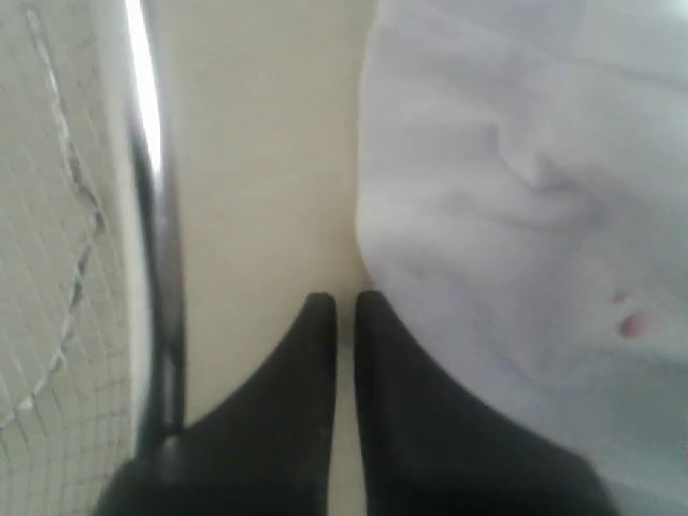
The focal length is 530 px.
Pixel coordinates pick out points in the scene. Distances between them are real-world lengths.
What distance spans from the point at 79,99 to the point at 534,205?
108 mm

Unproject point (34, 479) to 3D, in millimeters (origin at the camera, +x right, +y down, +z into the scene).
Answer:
(-79, 64, 139)

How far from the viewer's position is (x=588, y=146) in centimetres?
10.9

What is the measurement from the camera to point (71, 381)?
0.135m

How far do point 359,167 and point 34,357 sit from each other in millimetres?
95

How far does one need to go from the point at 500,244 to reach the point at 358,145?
1.51 inches

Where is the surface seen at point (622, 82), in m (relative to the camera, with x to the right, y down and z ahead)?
(0.058, -0.031, 0.109)

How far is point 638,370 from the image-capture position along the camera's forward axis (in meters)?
0.114

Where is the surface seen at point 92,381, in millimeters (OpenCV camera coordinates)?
(-62, 37, 134)

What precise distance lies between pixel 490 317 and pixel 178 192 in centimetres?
7.8

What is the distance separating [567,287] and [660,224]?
0.022m

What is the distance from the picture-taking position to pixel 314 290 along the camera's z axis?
126 millimetres

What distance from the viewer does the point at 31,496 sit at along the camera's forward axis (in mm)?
139

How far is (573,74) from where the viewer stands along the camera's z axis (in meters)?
0.111

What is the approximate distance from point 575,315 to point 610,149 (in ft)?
0.116

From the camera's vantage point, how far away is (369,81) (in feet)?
0.387

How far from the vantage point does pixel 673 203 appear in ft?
0.355

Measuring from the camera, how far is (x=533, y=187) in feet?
0.373
